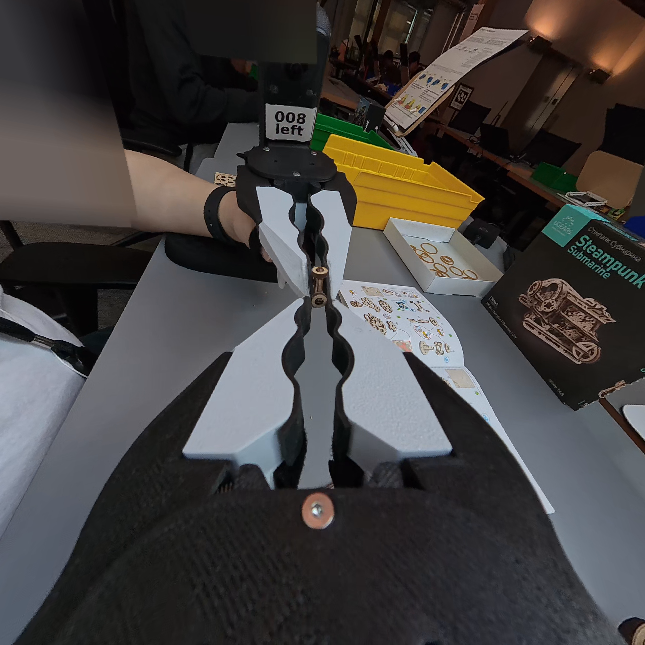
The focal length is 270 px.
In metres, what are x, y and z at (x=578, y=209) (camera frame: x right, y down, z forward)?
(0.316, -0.139, 0.334)

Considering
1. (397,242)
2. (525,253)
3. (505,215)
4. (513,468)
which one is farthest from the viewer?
(505,215)

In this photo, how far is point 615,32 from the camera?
4.21 m

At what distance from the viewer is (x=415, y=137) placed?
3.81m

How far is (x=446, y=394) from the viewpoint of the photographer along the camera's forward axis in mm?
79

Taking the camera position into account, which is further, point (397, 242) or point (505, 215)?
point (505, 215)

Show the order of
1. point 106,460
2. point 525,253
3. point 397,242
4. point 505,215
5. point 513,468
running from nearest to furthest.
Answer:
point 513,468 < point 106,460 < point 525,253 < point 397,242 < point 505,215

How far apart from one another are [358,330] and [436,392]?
3.8cm

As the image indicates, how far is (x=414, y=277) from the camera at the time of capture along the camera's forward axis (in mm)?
460

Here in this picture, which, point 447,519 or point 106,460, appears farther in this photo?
point 106,460

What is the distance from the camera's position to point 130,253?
1.505 feet

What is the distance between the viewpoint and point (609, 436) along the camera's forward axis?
0.32 metres

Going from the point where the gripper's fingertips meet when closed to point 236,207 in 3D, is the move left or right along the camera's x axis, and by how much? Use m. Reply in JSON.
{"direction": "left", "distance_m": 0.084}

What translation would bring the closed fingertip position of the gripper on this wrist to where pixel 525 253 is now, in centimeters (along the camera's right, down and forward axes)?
(29.4, -8.6, 23.7)

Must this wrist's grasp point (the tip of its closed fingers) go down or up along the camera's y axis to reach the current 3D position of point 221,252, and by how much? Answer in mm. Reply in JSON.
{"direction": "up", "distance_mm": 74}

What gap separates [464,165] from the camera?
2.65 metres

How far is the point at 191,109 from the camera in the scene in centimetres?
77.8

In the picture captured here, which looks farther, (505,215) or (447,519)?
(505,215)

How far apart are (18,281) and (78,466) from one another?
368 mm

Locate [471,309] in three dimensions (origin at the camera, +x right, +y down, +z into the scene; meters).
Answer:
(0.242, -0.021, 0.439)

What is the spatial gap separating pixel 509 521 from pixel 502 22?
7582mm

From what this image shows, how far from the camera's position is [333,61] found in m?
4.99

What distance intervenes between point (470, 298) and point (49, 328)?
56.4 centimetres

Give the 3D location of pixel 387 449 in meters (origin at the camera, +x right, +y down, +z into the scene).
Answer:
(0.016, 0.030, 0.065)

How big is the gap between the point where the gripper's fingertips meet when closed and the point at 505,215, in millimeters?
2701

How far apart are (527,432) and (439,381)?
0.982 ft

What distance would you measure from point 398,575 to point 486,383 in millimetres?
345
